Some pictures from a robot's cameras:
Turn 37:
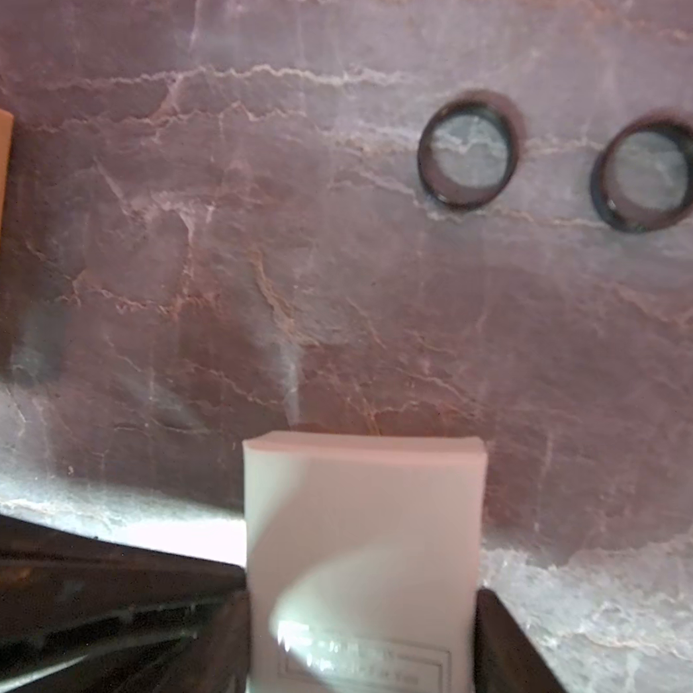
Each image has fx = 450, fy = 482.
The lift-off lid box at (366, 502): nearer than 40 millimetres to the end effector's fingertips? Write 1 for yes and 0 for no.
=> 1
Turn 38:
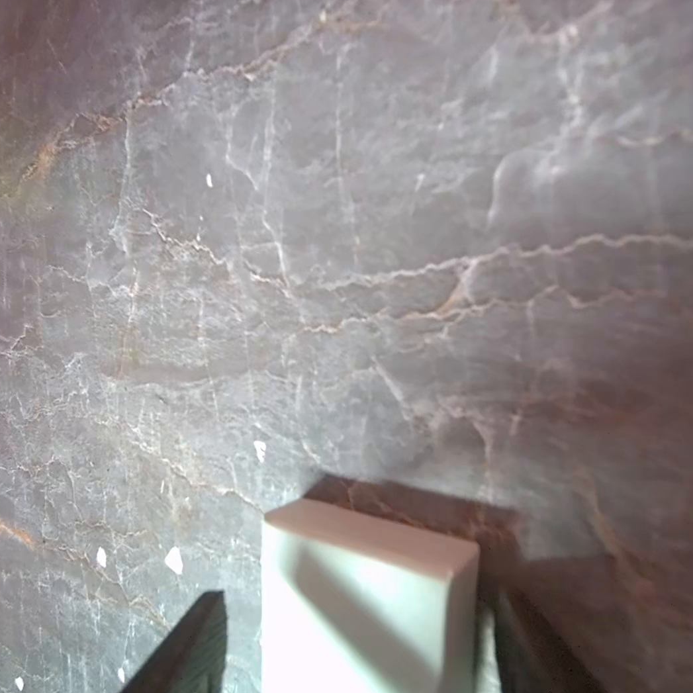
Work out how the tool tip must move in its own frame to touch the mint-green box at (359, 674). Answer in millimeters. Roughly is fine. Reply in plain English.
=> 1 millimetre to the right, 10 millimetres down and 4 millimetres back, gripper frame.
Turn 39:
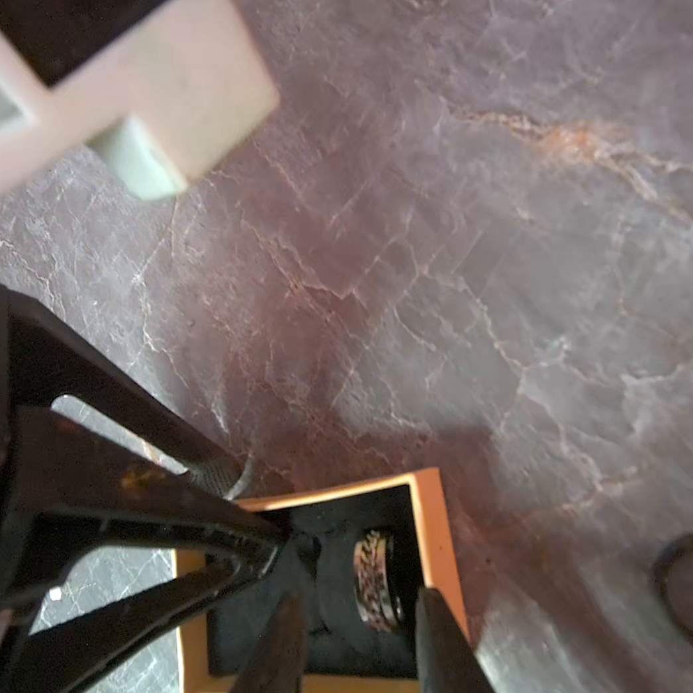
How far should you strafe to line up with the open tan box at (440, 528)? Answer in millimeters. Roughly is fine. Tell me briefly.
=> Approximately 22 millimetres to the right.
